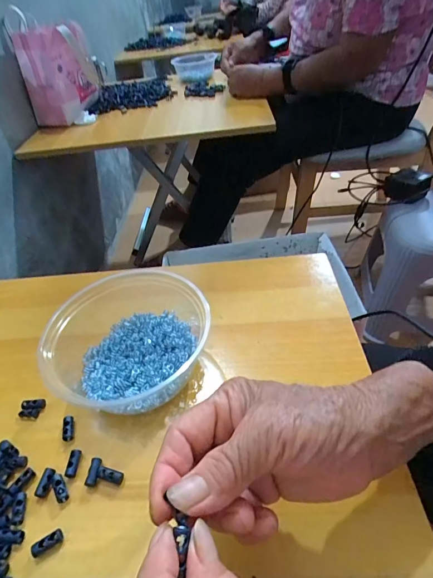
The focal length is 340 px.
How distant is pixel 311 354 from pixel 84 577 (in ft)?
0.753

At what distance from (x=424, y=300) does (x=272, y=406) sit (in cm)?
102.5

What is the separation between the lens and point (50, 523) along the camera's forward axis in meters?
0.233

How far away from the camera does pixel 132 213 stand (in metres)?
1.616

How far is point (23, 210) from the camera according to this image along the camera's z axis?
81.6 centimetres

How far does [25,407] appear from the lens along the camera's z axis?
296 millimetres

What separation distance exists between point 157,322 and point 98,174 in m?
1.160

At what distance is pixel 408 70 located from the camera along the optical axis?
783 millimetres

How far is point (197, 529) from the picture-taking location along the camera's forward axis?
0.149 m

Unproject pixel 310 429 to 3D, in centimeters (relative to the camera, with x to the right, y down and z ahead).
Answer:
(4.7, 7.0, 17.0)

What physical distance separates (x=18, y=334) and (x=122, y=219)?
1.256 m

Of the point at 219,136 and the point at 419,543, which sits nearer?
the point at 419,543

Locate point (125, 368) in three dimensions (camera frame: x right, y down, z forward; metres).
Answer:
(-0.079, 0.069, 0.298)

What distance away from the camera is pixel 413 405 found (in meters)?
0.193

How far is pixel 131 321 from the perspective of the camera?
0.331m

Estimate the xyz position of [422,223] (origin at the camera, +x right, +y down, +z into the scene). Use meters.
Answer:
(0.473, -0.151, 0.785)

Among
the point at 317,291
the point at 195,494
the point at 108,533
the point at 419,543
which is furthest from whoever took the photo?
the point at 317,291

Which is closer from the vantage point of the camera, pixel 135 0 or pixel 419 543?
pixel 419 543

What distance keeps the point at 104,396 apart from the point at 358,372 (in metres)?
0.214

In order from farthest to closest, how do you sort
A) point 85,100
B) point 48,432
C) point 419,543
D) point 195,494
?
point 85,100 → point 48,432 → point 419,543 → point 195,494

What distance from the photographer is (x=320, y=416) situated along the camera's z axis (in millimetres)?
177

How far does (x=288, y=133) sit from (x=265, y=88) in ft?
0.670

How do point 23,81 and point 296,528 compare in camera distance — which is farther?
point 23,81
